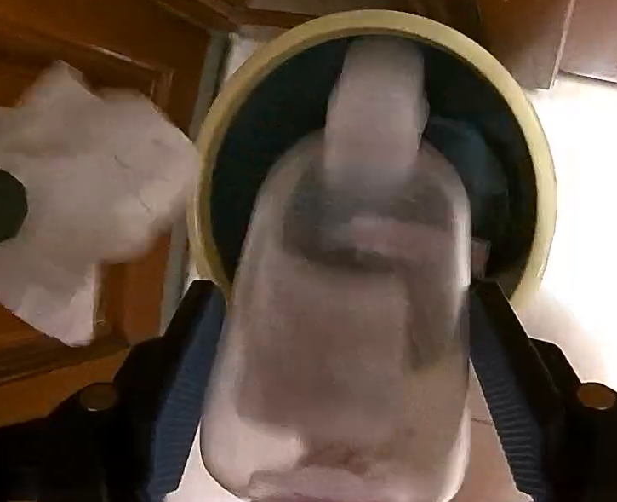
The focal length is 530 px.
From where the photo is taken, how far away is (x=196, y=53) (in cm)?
53.0

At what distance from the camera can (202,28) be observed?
519 mm

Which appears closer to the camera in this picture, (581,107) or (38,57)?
(38,57)

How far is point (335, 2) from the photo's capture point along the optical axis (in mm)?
361

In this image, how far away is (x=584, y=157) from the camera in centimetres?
44.9

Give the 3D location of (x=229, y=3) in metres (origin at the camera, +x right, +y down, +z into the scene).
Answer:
(-0.072, -0.213, 0.427)

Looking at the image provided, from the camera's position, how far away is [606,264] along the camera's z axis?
454mm

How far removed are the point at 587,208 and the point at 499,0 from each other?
0.27m

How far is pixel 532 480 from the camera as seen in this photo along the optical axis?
76mm

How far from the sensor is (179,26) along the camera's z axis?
0.49 m

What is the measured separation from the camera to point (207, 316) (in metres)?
0.11

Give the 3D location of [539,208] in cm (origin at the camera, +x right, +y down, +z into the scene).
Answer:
(13.5, -2.2, 29.1)

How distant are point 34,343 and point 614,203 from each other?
546mm

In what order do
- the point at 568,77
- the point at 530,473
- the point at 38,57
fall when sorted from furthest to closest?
the point at 568,77 > the point at 38,57 > the point at 530,473

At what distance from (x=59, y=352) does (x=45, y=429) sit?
0.44 m

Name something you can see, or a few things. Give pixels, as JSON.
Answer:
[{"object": "clear plastic bottle", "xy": [348, 350]}]
